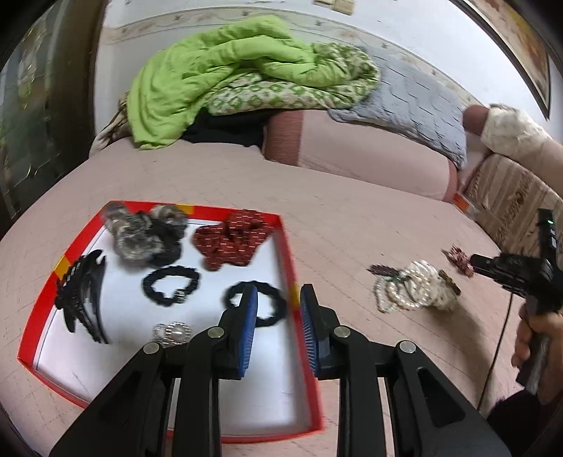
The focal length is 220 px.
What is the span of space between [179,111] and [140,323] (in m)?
0.573

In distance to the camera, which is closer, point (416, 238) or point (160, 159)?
point (416, 238)

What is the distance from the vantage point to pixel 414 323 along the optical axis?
0.220m

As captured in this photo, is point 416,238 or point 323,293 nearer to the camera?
point 323,293

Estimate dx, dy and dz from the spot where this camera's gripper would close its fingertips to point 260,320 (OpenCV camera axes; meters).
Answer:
(-0.017, 0.043, 0.056)

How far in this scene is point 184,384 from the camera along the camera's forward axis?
5.1cm

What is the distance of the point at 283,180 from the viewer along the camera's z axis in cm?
48.7

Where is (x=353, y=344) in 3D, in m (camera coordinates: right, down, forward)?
(0.027, 0.041, 0.070)

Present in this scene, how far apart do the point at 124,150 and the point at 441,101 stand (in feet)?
3.839

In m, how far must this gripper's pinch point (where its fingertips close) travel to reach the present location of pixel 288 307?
0.083

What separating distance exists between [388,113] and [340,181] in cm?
30.9

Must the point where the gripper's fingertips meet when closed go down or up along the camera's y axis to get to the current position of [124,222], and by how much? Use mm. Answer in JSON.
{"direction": "up", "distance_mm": 47}

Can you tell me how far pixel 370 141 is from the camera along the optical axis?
23.74 inches

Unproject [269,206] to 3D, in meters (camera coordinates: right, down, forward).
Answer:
(-0.020, -0.050, 0.377)

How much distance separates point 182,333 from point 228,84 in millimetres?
684

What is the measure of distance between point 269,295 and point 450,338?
25.4 cm

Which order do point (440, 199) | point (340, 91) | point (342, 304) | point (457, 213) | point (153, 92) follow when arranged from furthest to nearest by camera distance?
point (440, 199), point (457, 213), point (340, 91), point (153, 92), point (342, 304)

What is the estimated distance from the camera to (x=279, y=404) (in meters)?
0.127

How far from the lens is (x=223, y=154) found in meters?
0.530

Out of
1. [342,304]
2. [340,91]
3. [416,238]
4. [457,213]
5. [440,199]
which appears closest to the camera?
[342,304]

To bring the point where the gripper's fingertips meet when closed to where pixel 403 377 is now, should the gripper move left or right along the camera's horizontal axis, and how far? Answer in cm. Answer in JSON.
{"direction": "right", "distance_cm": 4.0}

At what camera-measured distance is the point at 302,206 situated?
15.78 inches

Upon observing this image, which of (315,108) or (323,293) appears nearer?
(323,293)

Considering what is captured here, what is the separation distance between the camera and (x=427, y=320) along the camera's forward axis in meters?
0.226

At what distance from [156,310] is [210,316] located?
5.4cm

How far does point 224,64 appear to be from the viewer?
1.631 feet

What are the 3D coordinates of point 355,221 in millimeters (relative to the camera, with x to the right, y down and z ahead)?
(144, -25, 395)
